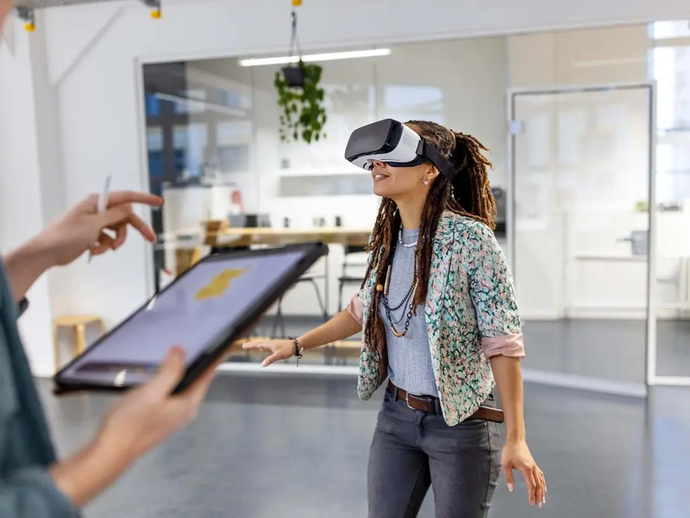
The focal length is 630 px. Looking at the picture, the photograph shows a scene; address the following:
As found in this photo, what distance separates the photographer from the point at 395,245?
72.8 inches

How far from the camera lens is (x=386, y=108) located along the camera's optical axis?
201 inches

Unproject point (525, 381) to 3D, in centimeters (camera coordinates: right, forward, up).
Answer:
(142, 495, -97)

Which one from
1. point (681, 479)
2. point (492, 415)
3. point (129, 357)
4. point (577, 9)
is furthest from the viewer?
point (577, 9)

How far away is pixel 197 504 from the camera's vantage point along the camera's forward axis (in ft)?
9.67

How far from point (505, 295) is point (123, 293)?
461cm

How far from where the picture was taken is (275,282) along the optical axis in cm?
74

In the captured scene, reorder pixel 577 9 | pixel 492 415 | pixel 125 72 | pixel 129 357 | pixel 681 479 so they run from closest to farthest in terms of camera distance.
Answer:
pixel 129 357, pixel 492 415, pixel 681 479, pixel 577 9, pixel 125 72

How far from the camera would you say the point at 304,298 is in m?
5.19

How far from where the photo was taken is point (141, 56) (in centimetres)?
526

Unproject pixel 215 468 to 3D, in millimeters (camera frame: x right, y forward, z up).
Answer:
(-687, 3340, -1114)

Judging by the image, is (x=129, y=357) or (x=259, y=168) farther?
(x=259, y=168)

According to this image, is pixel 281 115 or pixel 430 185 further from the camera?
pixel 281 115

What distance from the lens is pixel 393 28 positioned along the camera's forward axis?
4.74 m

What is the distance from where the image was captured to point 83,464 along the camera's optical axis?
0.60m

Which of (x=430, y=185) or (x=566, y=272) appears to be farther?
(x=566, y=272)

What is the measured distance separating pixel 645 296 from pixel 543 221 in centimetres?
103

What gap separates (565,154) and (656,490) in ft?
9.28

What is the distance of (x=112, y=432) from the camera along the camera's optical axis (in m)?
0.60

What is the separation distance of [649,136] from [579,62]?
819 mm

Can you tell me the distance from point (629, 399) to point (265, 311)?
434 centimetres

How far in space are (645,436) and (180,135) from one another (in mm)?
4150

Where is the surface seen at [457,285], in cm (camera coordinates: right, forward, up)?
(29, 162, -7)
